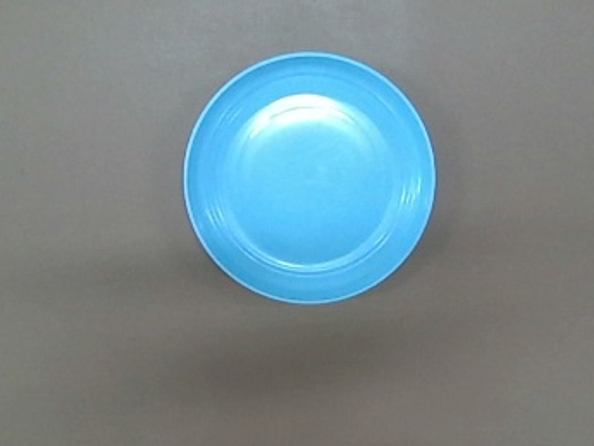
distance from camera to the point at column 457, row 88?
It's roughly 545 mm from the lens.
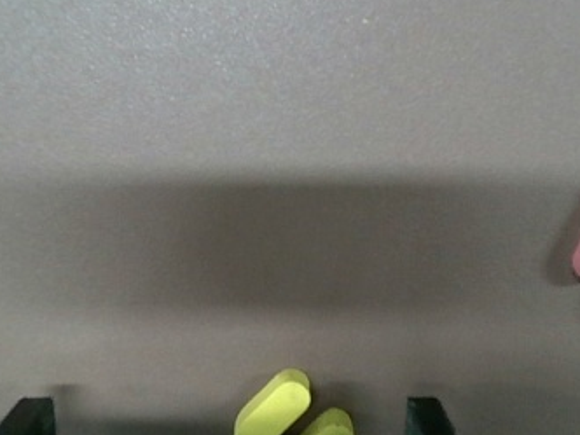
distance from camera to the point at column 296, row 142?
It's roughly 155 mm from the lens.
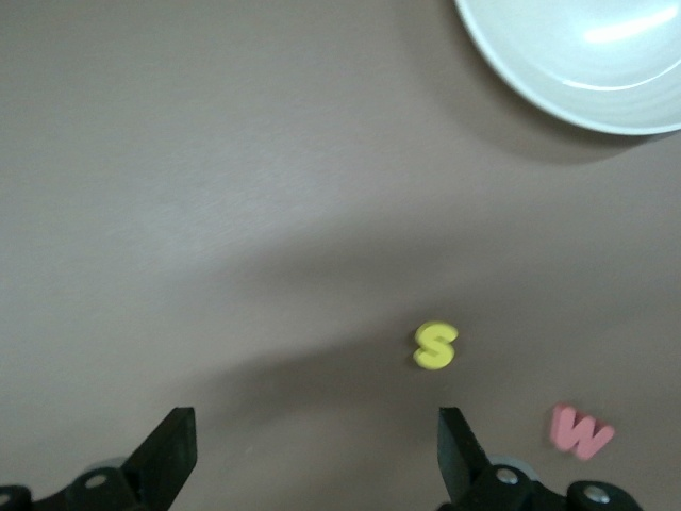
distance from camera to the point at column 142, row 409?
It's roughly 224 mm from the lens.
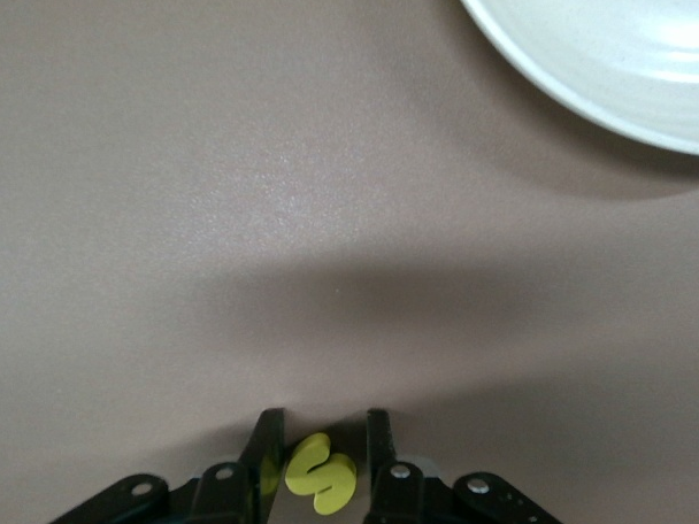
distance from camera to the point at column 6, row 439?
It's roughly 159 mm from the lens.
